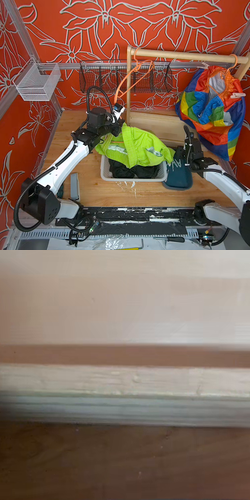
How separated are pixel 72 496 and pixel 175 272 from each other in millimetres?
161

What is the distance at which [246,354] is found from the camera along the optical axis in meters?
0.216

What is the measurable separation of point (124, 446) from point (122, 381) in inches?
1.95

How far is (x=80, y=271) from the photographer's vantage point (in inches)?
11.33

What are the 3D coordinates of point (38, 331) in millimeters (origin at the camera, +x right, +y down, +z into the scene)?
(-56, -28, 278)

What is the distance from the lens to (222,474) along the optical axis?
197mm

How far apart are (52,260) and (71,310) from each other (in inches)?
1.94

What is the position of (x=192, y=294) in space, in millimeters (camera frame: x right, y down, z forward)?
(50, -55, 248)

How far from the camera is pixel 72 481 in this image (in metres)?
0.227

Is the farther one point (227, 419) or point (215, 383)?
point (227, 419)

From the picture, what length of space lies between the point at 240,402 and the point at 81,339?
13.0 cm

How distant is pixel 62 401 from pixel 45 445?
44 mm

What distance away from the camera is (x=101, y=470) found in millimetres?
224

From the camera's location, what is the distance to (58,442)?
0.240 meters

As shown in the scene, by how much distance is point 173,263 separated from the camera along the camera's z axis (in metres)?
0.264

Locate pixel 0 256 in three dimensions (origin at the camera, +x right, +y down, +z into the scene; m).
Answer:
(-0.089, -0.086, 0.318)

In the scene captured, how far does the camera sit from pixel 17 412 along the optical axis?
0.241 meters

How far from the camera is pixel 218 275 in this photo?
24.7cm

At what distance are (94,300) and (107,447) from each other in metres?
0.105
